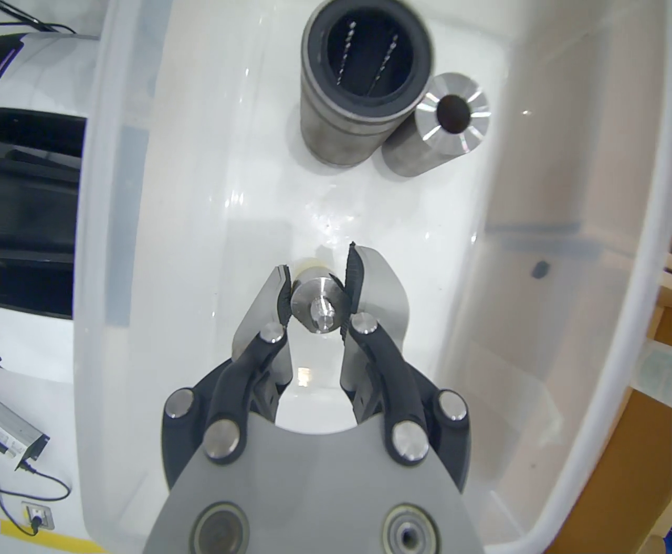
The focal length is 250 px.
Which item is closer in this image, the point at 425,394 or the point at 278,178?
the point at 425,394

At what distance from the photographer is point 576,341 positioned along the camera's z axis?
0.10 metres

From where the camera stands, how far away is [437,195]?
0.17 m

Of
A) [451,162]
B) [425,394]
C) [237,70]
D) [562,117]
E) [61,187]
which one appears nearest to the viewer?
[425,394]

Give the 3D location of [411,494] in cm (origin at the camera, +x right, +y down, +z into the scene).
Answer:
(1.7, 4.6, 4.9)

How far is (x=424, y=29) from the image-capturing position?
88 mm

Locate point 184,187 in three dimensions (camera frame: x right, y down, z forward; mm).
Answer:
(-89, -51, 154)

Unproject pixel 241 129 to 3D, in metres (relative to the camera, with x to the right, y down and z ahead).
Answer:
(-0.054, -0.086, 0.153)

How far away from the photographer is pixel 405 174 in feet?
0.53

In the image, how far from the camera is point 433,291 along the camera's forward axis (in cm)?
18.1

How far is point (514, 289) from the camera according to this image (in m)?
0.14

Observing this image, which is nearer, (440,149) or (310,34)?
(310,34)

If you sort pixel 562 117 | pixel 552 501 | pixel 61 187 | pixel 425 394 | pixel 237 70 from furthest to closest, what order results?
pixel 61 187 → pixel 237 70 → pixel 562 117 → pixel 552 501 → pixel 425 394

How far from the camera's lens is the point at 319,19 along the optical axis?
3.41 inches

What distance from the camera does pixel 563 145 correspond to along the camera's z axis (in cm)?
12.0

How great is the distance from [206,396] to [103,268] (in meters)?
0.05

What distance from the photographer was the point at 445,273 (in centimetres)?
18.0

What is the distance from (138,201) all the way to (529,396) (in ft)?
0.81

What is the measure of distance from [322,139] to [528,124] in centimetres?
13.0

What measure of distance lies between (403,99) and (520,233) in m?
0.11

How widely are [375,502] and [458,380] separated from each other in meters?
0.15

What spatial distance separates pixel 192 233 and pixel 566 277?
0.680 feet

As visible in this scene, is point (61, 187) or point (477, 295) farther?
point (61, 187)
